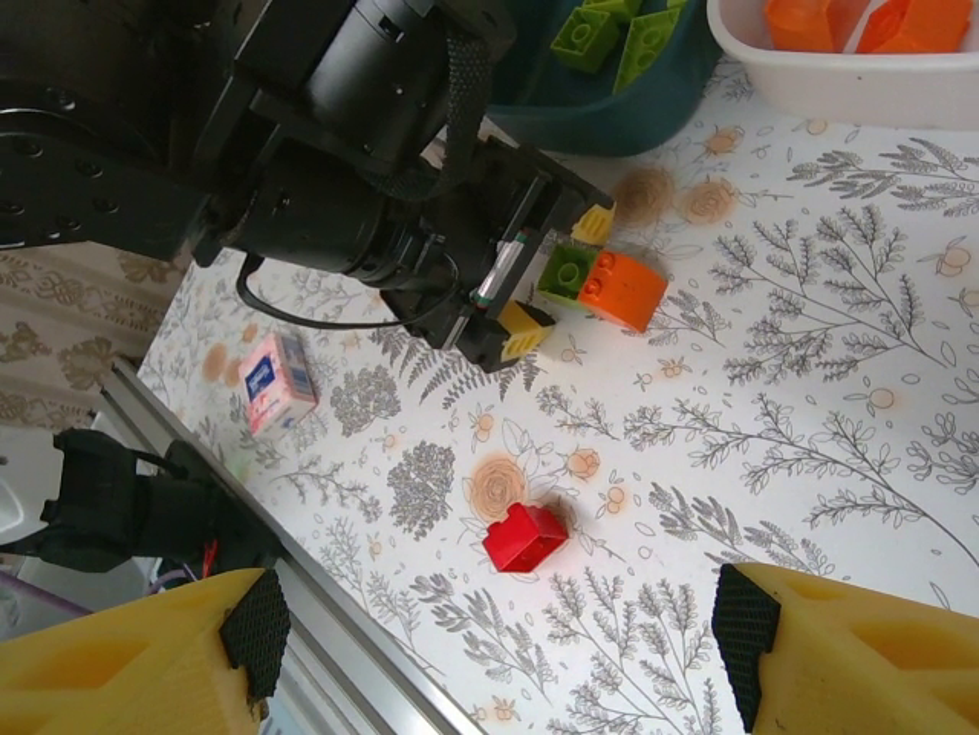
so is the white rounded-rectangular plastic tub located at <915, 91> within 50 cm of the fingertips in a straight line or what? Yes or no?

yes

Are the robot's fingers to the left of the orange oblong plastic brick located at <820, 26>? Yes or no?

yes

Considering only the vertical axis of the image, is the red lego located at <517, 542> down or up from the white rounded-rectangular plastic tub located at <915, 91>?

down

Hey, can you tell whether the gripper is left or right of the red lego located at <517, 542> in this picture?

left

